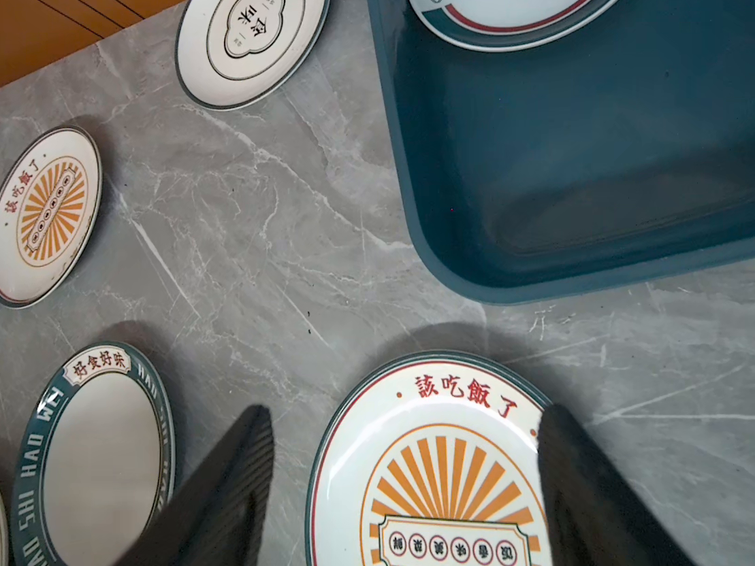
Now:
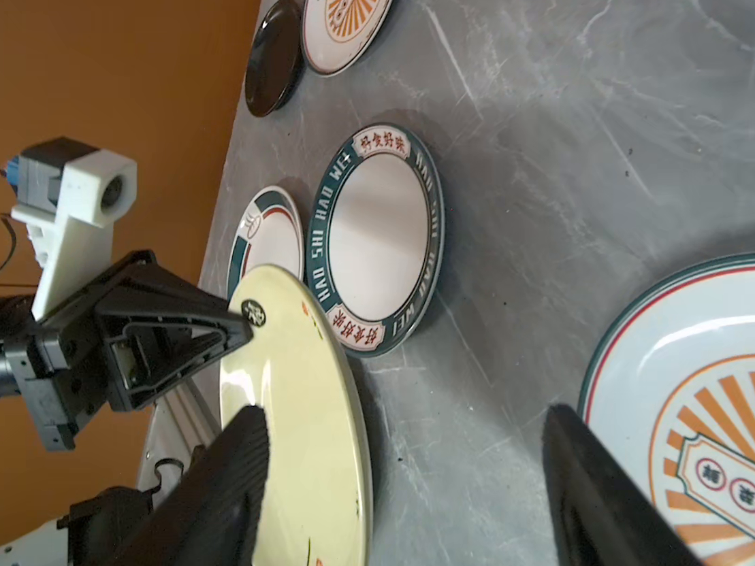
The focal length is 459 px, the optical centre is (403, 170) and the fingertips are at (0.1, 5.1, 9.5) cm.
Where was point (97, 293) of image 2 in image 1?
out of view
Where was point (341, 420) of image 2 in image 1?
out of view
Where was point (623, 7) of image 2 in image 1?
[286, 208]
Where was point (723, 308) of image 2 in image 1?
[376, 411]
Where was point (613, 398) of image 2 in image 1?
[328, 522]
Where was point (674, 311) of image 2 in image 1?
[350, 427]
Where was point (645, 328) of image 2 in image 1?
[336, 449]
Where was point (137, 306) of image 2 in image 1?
out of view
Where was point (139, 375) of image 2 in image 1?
out of view
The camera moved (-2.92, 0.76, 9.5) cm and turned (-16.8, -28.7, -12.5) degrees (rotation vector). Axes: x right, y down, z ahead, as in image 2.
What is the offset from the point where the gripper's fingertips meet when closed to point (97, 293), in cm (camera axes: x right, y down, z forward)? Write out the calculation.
Match in image 1: out of view, so can't triangulate
Estimated depth ≈ 25.6 cm
Right of the camera ≈ -17.1 cm
Down from the camera ≈ 6.4 cm
From the fingertips = (right, down, depth) − fingertips = (-17.1, 6.4, 25.6) − (0.1, 5.1, 9.5) = (-17.2, 1.3, 16.1) cm
Between the fingers? no
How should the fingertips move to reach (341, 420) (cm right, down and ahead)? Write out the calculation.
Match in image 1: out of view, so can't triangulate
Estimated depth ≈ 18.5 cm
Right of the camera ≈ -2.5 cm
Down from the camera ≈ 9.4 cm
From the fingertips = (right, down, depth) − fingertips = (-2.5, 9.4, 18.5) − (0.1, 5.1, 9.5) = (-2.6, 4.3, 9.0) cm
Between the fingers? no
